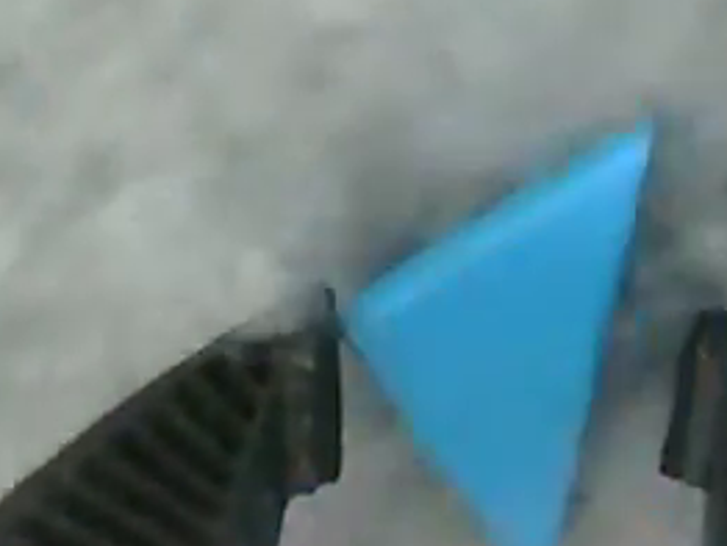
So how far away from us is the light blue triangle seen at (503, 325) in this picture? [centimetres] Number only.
11.8
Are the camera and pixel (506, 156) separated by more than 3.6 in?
yes
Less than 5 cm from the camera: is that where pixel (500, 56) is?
no
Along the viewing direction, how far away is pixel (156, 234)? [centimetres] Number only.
12.1
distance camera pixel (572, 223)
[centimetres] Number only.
11.2
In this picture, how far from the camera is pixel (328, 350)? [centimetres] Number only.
11.8
